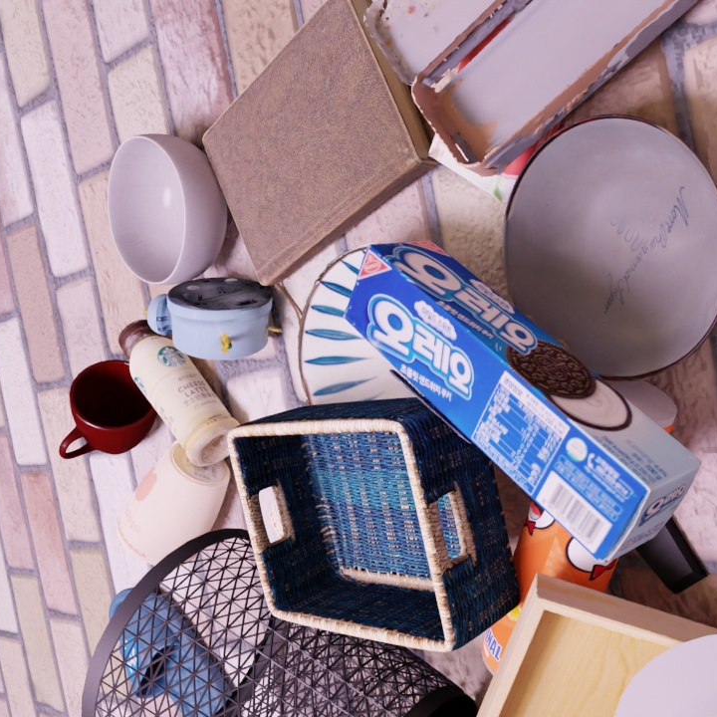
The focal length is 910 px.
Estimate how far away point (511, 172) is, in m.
0.57
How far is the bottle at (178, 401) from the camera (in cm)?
88.3
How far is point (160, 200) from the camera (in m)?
0.80
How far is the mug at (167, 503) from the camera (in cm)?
90.0
